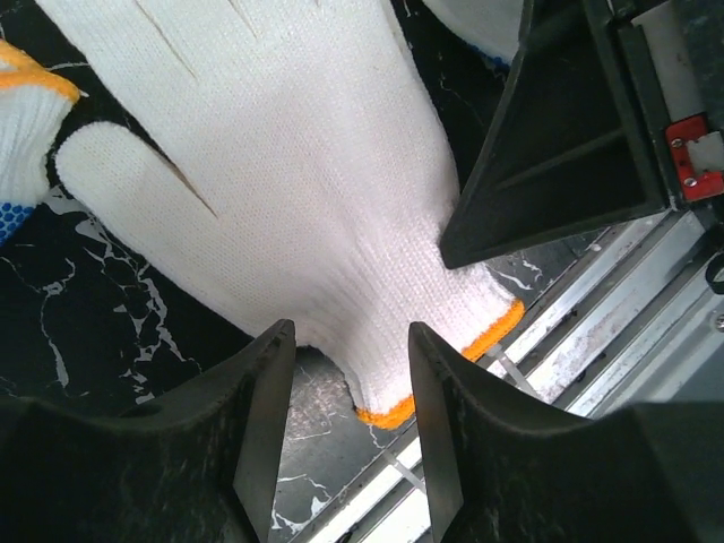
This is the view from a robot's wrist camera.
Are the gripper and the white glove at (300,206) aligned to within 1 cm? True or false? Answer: False.
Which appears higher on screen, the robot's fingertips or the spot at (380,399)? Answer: The robot's fingertips.
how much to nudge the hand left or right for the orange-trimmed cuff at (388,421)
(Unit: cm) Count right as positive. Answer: 1.5
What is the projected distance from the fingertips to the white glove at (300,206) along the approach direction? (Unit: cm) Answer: 5.3
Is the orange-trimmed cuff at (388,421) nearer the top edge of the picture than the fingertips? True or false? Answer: False.
